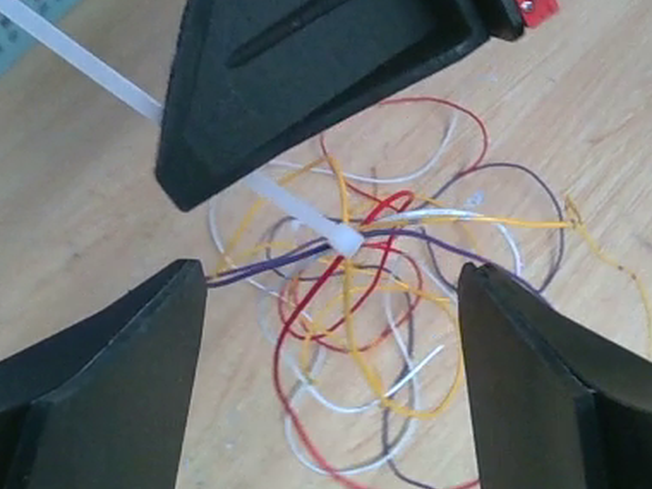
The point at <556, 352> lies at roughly 0.092 metres from the camera.
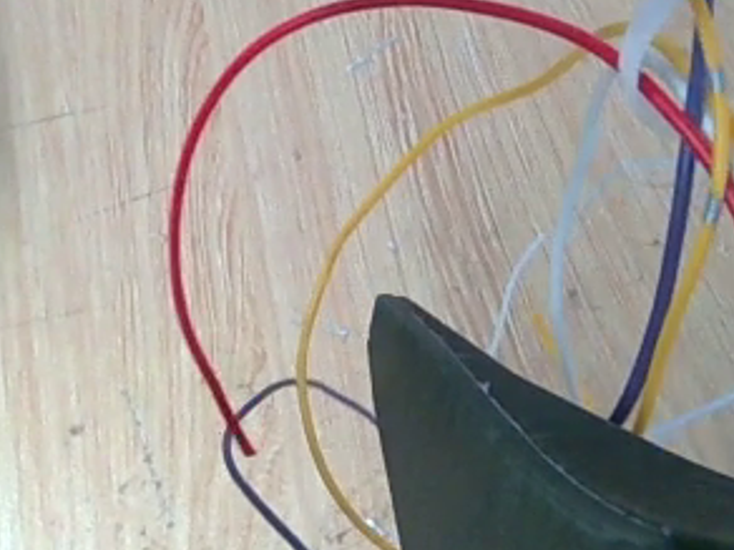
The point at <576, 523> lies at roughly 0.073 metres from the camera.
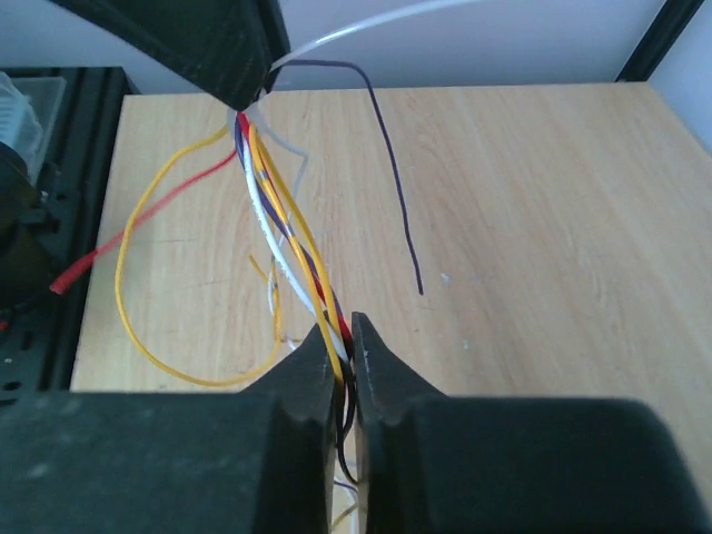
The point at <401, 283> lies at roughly 0.398 metres from the camera.
